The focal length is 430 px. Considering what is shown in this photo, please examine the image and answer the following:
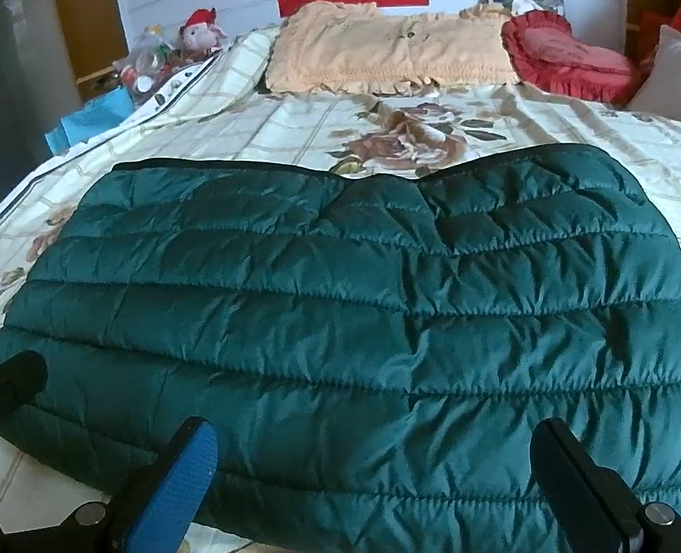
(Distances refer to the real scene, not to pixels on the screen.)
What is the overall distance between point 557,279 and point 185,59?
4.417 feet

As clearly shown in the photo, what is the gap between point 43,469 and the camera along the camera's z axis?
236 mm

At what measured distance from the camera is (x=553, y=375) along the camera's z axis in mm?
162

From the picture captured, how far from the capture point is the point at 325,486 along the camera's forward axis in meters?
0.154

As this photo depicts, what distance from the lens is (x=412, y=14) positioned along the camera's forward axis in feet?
3.873

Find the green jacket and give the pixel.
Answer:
[364, 342]

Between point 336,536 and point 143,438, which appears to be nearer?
point 336,536

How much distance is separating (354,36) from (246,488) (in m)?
1.154

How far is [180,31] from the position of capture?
4.269 feet

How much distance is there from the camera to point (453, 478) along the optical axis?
14.7 cm

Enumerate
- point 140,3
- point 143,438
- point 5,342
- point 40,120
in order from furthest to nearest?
point 40,120 → point 140,3 → point 5,342 → point 143,438

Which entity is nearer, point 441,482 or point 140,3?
point 441,482

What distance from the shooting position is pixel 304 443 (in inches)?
6.32

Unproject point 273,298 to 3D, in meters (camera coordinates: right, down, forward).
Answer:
(-0.031, 0.010, 0.198)

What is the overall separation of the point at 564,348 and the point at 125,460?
211 mm

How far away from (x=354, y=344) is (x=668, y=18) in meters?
1.374

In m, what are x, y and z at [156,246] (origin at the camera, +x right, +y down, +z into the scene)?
(-0.108, -0.019, 0.239)

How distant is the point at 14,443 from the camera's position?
0.217 m
